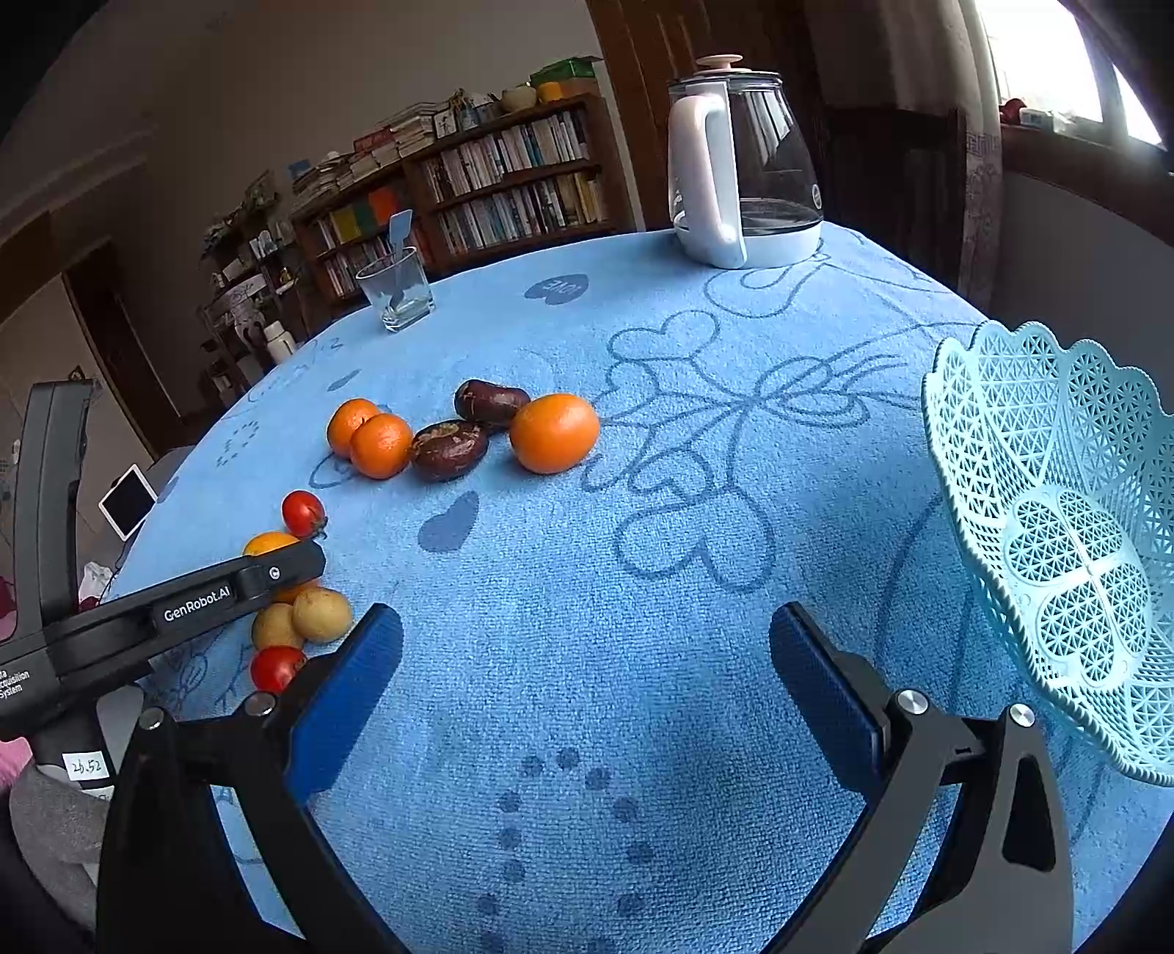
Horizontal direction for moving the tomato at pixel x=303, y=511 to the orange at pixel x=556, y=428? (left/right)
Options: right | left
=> right
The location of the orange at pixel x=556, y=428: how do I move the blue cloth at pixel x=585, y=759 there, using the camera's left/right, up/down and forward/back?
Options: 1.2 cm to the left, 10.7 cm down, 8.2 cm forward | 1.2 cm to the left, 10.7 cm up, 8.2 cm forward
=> 1.2 cm to the left, 10.7 cm up, 8.2 cm forward
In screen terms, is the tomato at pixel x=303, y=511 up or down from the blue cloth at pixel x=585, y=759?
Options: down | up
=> up
